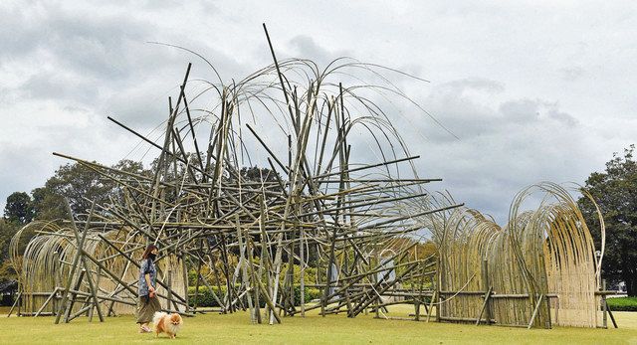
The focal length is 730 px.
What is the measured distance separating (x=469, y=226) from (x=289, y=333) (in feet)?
16.2

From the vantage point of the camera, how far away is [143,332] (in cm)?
1024

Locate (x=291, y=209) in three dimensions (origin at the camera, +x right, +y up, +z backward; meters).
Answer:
(-0.53, -0.71, -14.07)

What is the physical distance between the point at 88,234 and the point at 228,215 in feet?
19.1

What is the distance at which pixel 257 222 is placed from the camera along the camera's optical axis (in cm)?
1288

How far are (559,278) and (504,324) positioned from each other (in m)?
1.42

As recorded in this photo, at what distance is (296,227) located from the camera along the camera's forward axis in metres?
13.0

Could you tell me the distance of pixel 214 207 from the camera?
1388 centimetres

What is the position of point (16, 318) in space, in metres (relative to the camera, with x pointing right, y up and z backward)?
(-6.66, -3.23, -16.14)

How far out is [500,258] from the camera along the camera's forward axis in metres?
12.3

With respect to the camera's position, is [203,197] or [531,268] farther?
[203,197]

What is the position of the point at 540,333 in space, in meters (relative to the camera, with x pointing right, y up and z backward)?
(3.25, -2.36, -10.70)

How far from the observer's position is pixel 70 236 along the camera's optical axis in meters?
16.7

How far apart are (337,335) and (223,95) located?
516 centimetres

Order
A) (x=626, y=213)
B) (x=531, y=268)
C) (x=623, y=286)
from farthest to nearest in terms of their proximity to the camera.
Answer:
(x=623, y=286) → (x=626, y=213) → (x=531, y=268)

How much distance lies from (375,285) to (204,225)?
13.2ft

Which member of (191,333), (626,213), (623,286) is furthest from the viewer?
(623,286)

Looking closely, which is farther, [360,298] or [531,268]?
[360,298]

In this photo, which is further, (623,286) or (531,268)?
(623,286)

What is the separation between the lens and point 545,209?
11.9 m

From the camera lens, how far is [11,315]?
1891cm

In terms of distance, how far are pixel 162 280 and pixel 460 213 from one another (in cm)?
597

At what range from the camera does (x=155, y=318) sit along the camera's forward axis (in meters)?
8.97
